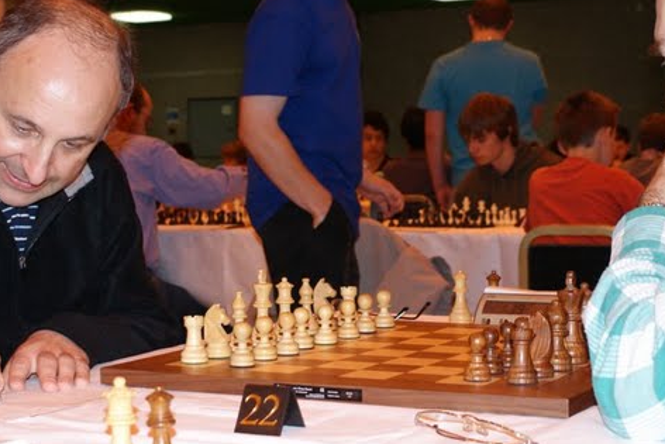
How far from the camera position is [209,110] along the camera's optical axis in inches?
552

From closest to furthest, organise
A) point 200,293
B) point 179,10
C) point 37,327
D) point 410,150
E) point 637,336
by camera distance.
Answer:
point 637,336, point 37,327, point 200,293, point 410,150, point 179,10

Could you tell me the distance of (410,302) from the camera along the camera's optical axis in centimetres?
439

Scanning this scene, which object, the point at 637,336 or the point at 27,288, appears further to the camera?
the point at 27,288

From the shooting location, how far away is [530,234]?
13.3ft

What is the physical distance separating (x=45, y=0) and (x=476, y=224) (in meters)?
3.84

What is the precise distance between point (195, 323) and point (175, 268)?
4.15 meters

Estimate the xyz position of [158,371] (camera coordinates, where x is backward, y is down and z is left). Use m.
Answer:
(-1.87, 0.23, 0.27)

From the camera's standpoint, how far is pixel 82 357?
76.2 inches

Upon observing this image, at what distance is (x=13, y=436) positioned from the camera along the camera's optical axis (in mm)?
1489

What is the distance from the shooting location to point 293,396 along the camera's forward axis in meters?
1.52

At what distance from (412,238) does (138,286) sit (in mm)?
3095

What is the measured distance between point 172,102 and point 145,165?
9.03 meters

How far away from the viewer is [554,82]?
518 inches

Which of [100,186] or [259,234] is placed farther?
[259,234]

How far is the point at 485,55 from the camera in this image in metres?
6.66

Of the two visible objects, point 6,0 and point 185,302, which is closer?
point 185,302

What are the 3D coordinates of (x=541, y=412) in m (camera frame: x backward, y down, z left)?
(-1.59, 0.25, -0.27)

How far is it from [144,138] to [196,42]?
29.2 ft

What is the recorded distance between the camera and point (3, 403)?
1.73m

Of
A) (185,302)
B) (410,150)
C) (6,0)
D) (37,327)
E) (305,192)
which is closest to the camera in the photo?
(37,327)

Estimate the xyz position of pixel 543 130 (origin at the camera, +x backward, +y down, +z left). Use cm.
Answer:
(-1327, -101, -232)

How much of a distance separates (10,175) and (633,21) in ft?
37.6
